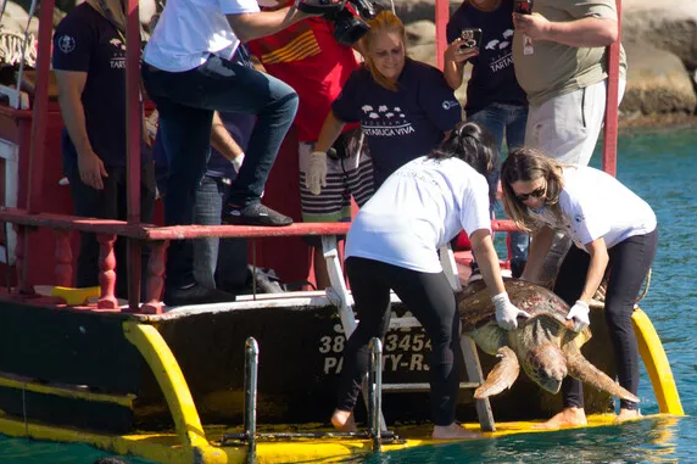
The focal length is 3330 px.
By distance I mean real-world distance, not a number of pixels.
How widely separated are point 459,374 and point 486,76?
1.93 metres

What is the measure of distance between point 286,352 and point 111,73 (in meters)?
1.81

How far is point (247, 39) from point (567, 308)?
2.30m

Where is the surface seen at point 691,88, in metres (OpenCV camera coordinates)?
(7.00, -2.94, 67.95)

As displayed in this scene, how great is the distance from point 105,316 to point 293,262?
3787 millimetres

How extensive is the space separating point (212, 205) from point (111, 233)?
0.93 m

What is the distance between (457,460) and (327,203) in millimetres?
2680

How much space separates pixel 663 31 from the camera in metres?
66.8

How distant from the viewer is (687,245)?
37.7 m

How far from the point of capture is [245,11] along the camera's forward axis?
16116 millimetres

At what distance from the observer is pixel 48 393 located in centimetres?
1808

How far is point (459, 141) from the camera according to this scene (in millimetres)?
16846

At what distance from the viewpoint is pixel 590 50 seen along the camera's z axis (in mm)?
18363

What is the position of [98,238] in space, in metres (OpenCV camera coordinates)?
(-1.28, 0.03, 17.06)

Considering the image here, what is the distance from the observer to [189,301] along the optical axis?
17.2m

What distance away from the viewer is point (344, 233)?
57.1 feet

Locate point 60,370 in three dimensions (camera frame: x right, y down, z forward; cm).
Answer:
(-155, 74, 1784)

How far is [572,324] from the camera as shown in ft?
55.5
